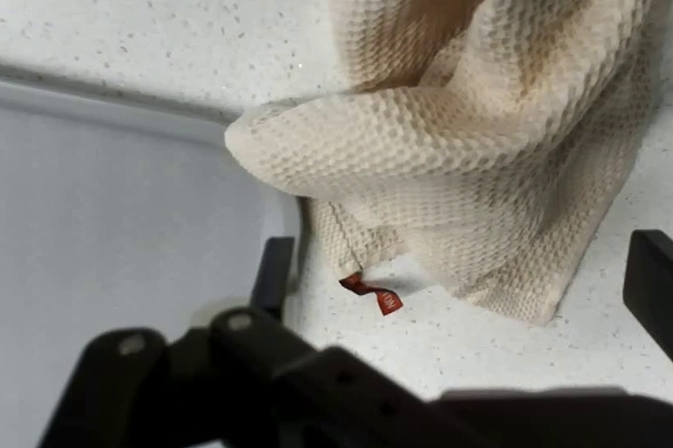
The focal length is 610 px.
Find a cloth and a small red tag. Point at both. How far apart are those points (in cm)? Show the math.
Cloth: at (459, 163), depth ~ 21.4 cm
Small red tag: at (354, 284), depth ~ 34.4 cm
Gap across the image ~ 7.2 cm
Depth gap = 34.4 - 21.4 = 13.0 cm
Total distance = sqrt(gap across the image**2 + depth gap**2) = sqrt(7.2**2 + 13.0**2) = 14.9 cm
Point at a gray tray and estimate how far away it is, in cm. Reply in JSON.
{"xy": [36, 217], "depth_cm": 32.9}
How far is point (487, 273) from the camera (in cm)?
34.0
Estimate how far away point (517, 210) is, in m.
0.26
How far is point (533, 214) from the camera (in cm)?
28.0
